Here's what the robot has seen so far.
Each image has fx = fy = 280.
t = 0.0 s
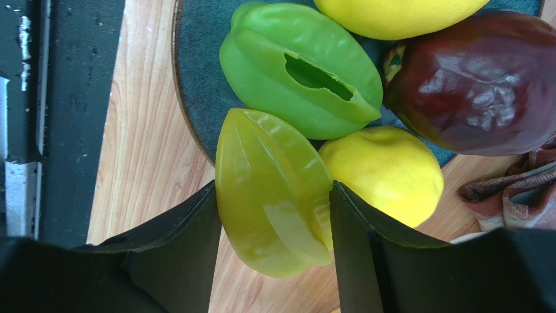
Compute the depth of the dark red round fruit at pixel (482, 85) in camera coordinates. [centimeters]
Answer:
The depth of the dark red round fruit at pixel (482, 85) is 12.5 cm.
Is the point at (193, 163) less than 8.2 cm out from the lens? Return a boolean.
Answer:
False
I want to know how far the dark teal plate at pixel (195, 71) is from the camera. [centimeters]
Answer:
The dark teal plate at pixel (195, 71) appears at a camera distance of 14.4 cm.
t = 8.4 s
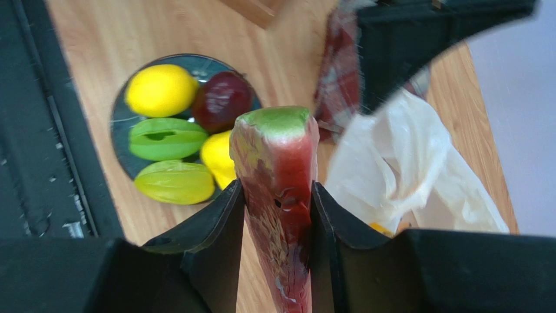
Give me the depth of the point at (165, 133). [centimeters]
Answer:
The depth at the point at (165, 133) is 35.4 cm.
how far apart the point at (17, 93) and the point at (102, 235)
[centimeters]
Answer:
Straight-line distance, the point at (17, 93) to the point at (102, 235): 21.6 cm.
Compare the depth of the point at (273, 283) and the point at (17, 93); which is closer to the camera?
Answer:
Of the point at (273, 283) and the point at (17, 93), nearest the camera position is the point at (273, 283).
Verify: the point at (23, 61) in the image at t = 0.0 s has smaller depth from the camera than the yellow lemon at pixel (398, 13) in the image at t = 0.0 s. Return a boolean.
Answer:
False
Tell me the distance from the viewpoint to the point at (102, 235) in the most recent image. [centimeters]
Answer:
The camera's distance to the point at (102, 235) in the most recent image comes out to 39.6 cm.
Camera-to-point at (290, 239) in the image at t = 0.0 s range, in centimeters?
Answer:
The estimated depth of the point at (290, 239) in the image at t = 0.0 s from the camera is 13.3 cm.
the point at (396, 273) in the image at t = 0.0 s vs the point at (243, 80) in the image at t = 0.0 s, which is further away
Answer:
In terms of distance to the camera, between the point at (396, 273) in the image at t = 0.0 s and the point at (243, 80) in the image at t = 0.0 s the larger belongs to the point at (243, 80) in the image at t = 0.0 s.
